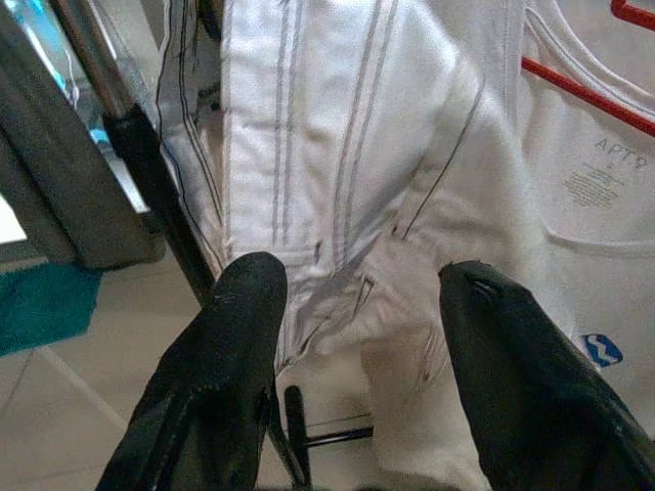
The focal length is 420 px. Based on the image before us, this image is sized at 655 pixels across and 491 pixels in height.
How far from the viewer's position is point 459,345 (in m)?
0.091

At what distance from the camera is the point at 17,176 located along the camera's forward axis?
98.4 centimetres

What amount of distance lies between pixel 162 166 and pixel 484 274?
0.895ft

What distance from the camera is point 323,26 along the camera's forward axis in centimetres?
16.7

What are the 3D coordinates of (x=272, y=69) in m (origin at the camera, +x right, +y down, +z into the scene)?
(-0.025, -0.074, 0.175)

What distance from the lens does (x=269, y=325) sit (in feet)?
0.273

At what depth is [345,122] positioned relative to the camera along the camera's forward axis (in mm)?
181

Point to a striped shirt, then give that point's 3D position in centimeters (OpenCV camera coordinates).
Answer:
(339,133), at (0.3, -5.0, 18.3)

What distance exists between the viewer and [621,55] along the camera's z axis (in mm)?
294

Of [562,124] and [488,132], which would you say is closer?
[488,132]

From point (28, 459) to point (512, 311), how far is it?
3.795 ft

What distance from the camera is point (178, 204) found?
0.328m

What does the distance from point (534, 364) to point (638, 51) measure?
32.2 cm

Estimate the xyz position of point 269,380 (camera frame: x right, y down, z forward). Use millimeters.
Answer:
(-12, 26, 83)

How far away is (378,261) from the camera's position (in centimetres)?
25.7

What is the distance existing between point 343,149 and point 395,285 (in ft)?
0.388

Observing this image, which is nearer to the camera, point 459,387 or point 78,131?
point 459,387

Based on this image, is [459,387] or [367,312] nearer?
[459,387]
